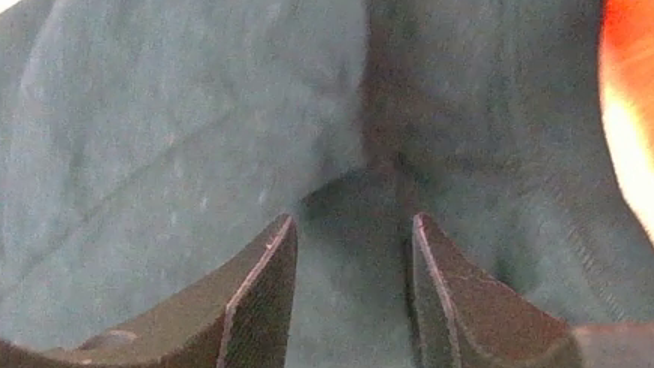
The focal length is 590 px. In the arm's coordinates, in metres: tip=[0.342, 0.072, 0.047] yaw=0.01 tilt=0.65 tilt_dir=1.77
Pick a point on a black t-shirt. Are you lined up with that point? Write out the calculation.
Black t-shirt: pixel (221, 44)
Where the gripper would land if lowered straight down: (367, 197)
Gap right in the image ≈ -0.040 m
Gap up in the image ≈ 0.045 m
Image right, in the arm's axes = (cos(yaw), sin(yaw)) = (cos(0.01), sin(0.01)) = (1.000, 0.010)
Image up, in the arm's axes = (-sin(yaw), cos(yaw)) = (-0.010, 1.000)
Move = gap right * image right + gap up * image up = -0.040 * (1.000, 0.010) + 0.045 * (-0.010, 1.000) = (-0.040, 0.045) m
New position = tip + move = (0.342, 0.072) + (-0.040, 0.045) = (0.302, 0.117) m
Length of the move = sqrt((-0.040)^2 + 0.045^2) = 0.060 m
Lined up (within 0.02 m)? 0.060 >= 0.02, so no
